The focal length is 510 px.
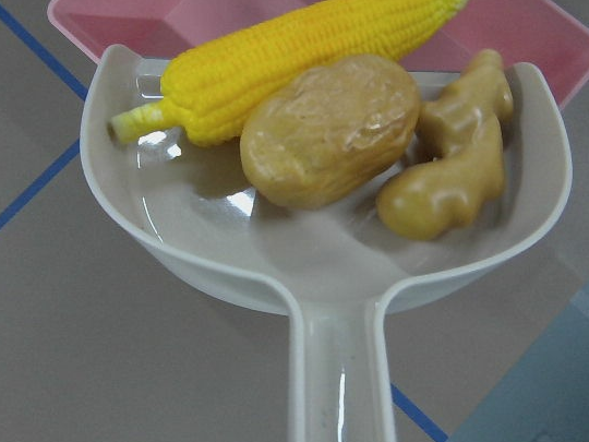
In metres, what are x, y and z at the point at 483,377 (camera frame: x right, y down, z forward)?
(0.154, 0.127, 0.412)

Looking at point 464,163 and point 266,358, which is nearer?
point 464,163

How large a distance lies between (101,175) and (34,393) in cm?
31.4

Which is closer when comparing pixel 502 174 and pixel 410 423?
pixel 502 174

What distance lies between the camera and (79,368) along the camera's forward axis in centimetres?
43.2

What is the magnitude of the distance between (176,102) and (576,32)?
292 millimetres

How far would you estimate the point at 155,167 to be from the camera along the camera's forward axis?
0.24 m

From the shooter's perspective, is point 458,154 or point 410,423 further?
point 410,423

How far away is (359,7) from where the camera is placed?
0.822ft

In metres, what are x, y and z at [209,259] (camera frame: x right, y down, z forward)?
(-0.037, 0.017, 0.224)

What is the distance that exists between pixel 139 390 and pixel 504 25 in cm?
41.8

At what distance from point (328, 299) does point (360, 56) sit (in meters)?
0.11

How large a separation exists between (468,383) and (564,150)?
0.26 metres

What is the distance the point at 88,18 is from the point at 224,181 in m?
0.25

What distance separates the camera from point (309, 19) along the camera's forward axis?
0.800ft

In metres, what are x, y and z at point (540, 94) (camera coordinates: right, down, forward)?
(0.113, -0.058, 0.230)

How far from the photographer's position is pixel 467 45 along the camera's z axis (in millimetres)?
439

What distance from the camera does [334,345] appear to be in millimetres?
149

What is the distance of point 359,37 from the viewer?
0.25 m

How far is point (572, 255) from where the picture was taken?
1.380 feet

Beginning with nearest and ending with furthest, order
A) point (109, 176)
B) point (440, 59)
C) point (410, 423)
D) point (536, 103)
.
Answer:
point (109, 176)
point (536, 103)
point (410, 423)
point (440, 59)

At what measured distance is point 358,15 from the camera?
0.25 m

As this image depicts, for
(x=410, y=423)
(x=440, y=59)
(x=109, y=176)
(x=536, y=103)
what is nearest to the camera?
(x=109, y=176)
